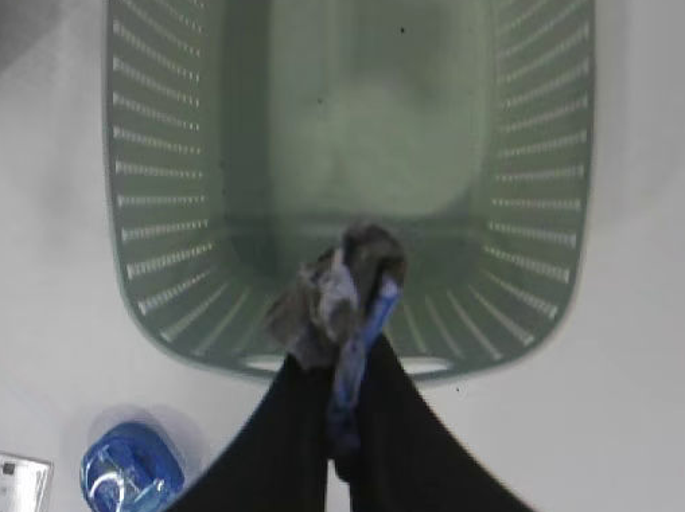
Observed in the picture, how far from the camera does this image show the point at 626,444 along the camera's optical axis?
0.994 ft

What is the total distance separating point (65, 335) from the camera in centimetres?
30.5

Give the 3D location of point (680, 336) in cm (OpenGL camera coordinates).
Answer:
(15.1, -3.6, -30.0)

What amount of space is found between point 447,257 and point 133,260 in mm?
140

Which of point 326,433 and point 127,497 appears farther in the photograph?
point 127,497

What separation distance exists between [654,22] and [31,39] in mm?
284

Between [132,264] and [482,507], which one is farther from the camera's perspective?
[132,264]

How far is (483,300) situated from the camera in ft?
0.860

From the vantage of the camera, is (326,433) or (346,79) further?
(346,79)

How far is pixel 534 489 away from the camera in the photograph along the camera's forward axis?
1.000 feet

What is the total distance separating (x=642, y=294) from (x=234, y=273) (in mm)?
183

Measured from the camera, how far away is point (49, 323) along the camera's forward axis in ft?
1.001

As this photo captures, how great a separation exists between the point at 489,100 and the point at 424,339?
0.118m

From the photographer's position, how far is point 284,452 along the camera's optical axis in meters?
0.081

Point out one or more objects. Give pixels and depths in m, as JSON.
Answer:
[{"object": "sage-green basket", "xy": [164, 187], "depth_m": 0.256}]

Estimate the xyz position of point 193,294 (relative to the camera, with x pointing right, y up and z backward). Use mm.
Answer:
(-57, -15, -252)

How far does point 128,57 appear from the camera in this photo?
228mm

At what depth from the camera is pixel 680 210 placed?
29.8 cm
